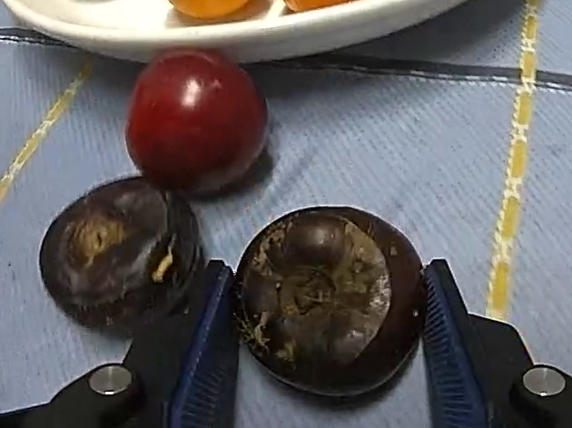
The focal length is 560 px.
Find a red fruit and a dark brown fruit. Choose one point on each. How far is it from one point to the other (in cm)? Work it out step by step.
Red fruit: pixel (197, 122), depth ≈ 13.5 cm
Dark brown fruit: pixel (329, 299), depth ≈ 10.9 cm
Gap across the image ≈ 4.8 cm
Depth gap = 13.5 - 10.9 = 2.6 cm
Distance = √(gap across the image² + depth gap²) = √(4.8² + 2.6²) = 5.5 cm
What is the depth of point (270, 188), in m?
0.158
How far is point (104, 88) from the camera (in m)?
0.192
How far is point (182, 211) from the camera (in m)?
0.130
